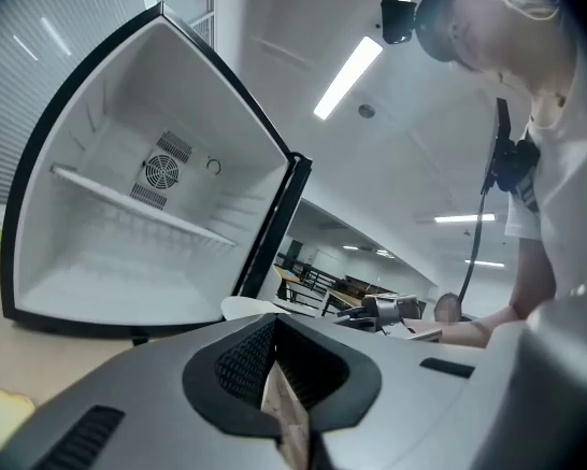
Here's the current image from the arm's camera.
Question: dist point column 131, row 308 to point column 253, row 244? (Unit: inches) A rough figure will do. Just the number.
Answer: 11

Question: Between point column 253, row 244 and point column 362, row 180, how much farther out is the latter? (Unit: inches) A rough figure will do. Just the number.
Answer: 114

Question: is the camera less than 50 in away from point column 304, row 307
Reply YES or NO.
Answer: NO

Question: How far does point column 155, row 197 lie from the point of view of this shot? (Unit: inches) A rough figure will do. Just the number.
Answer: 12

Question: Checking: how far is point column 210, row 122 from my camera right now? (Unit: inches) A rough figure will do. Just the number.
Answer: 12

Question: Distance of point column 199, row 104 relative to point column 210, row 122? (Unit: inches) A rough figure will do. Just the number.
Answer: 2

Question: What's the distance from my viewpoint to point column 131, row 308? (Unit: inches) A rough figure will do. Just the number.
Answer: 7

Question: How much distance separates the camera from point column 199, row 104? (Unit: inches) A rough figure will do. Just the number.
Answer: 9

